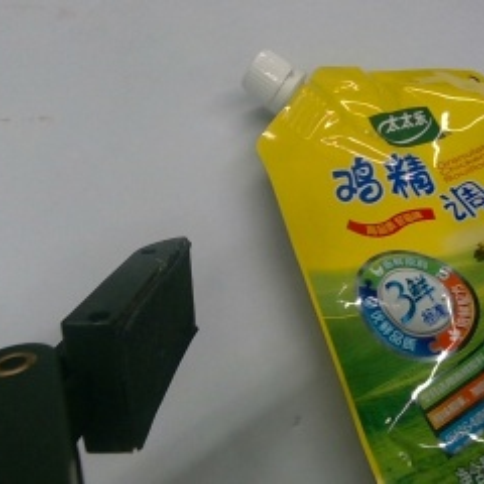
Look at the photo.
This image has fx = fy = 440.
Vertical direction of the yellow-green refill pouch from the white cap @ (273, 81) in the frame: down
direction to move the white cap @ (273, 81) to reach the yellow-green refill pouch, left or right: right
